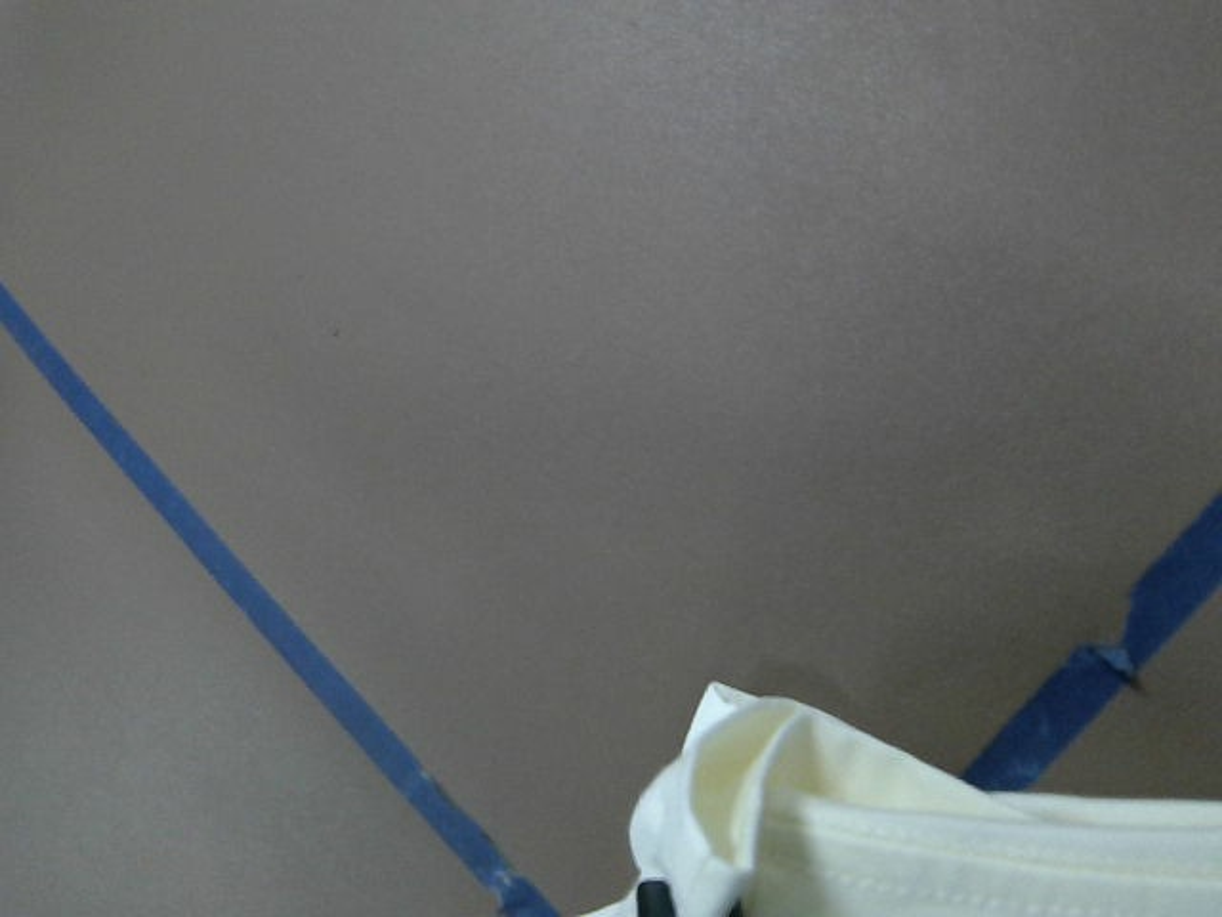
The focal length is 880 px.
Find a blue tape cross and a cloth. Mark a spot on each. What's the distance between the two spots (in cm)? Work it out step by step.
Blue tape cross: pixel (243, 583), depth ≈ 25.0 cm
Cloth: pixel (791, 812), depth ≈ 15.8 cm
Offset in the image plane ≈ 14.0 cm
Depth offset = 25.0 - 15.8 = 9.2 cm
Straight-line distance = √(offset in the image plane² + depth offset²) = √(14.0² + 9.2²) = 16.8 cm
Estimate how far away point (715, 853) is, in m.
0.154
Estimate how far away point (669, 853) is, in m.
0.161
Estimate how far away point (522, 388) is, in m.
0.216
